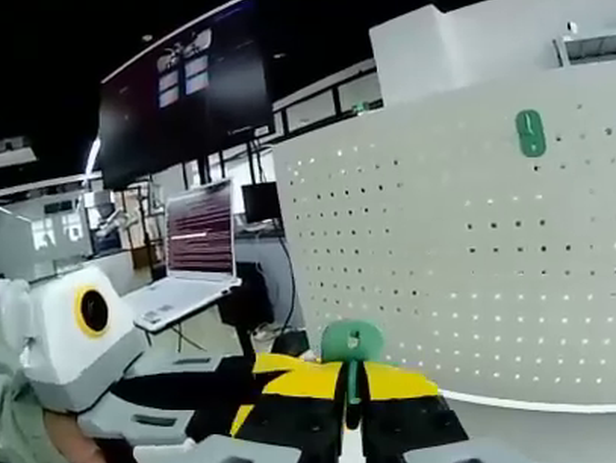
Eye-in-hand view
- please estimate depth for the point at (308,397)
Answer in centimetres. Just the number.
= 8
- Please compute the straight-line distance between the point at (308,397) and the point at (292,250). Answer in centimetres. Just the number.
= 43
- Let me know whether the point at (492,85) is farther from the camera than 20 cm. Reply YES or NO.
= YES
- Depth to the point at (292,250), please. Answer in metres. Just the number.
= 0.51
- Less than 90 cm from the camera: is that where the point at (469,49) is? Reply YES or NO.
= NO
